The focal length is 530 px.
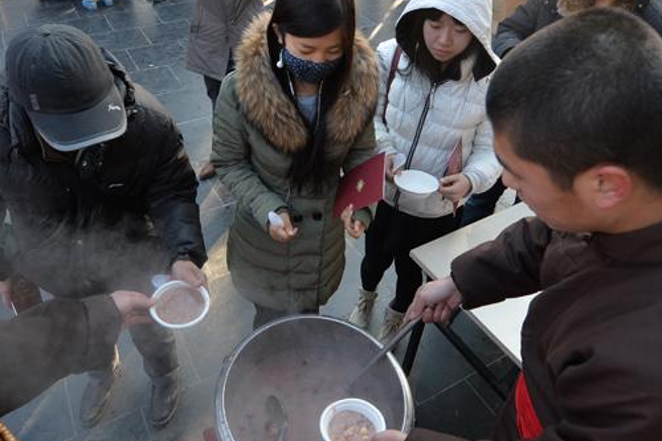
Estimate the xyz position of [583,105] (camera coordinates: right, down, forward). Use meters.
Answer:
(0.52, -0.23, 1.03)

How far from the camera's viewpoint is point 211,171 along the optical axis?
439cm

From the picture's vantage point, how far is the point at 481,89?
249cm

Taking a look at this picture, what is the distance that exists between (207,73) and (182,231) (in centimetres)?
235

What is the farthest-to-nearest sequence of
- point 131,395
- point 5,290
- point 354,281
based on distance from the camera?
point 354,281 → point 131,395 → point 5,290

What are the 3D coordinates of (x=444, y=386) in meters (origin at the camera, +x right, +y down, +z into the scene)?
(0.66, 0.93, 3.09)

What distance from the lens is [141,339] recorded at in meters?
2.73

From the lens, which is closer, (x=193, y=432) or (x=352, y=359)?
(x=352, y=359)

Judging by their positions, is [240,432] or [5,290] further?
[5,290]

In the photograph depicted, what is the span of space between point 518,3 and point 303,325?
488 cm

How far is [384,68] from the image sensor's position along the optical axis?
8.83 feet

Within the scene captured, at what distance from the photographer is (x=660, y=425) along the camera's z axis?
994 mm

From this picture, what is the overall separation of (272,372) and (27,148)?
1221 mm

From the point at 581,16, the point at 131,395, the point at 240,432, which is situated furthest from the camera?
the point at 131,395

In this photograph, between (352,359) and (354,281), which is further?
(354,281)

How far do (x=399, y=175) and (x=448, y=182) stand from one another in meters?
0.25

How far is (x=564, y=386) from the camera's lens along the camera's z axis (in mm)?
1155

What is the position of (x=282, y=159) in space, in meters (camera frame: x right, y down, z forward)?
(-0.20, -0.27, 2.28)

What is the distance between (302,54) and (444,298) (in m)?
1.11

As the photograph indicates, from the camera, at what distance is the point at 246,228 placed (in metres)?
2.57

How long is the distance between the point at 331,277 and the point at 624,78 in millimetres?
1881

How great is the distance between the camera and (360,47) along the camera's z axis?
2.16 meters

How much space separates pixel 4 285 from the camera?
247 centimetres
